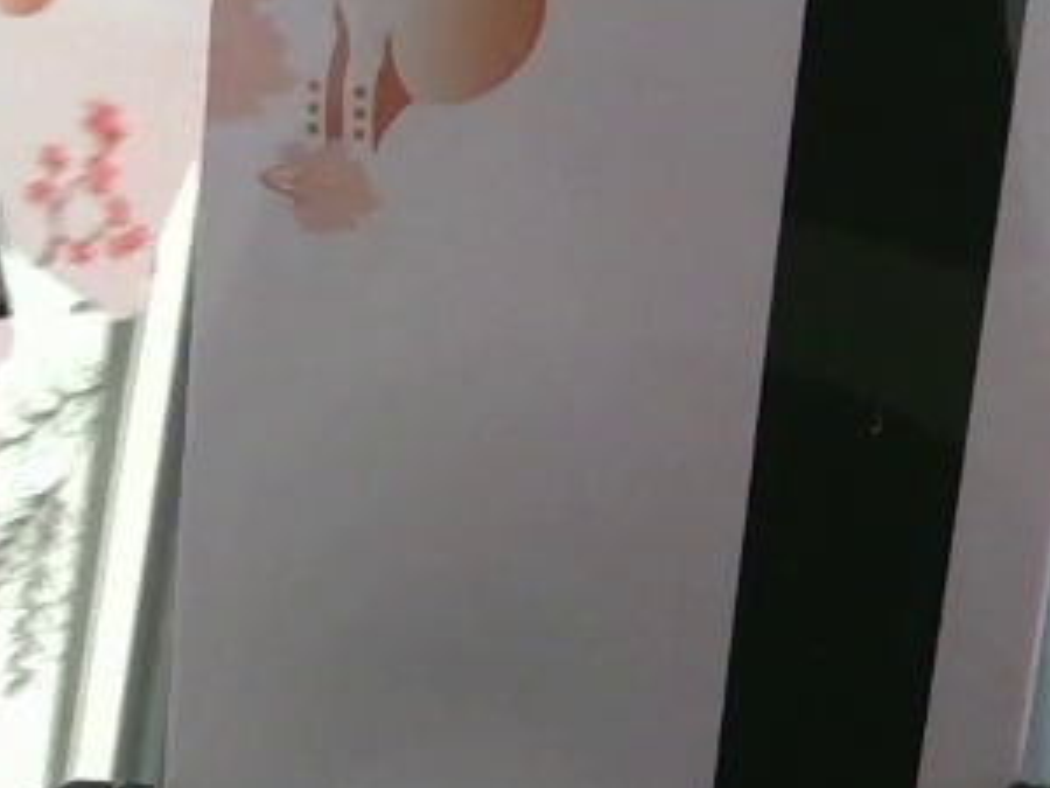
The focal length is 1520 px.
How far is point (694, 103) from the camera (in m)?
0.09
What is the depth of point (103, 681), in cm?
18.6
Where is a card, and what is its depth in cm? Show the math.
Position in the image: (663, 155)
Endpoints: (188, 450), (1046, 524)
Span in the image = sqrt((1046 - 188)^2 + (524 - 450)^2) = 861 px
Physical span: about 5.3 cm
Distance = focal length * physical span / span in the image = 1520 * 5.3 / 861 = 9.4 cm
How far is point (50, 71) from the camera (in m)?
0.18
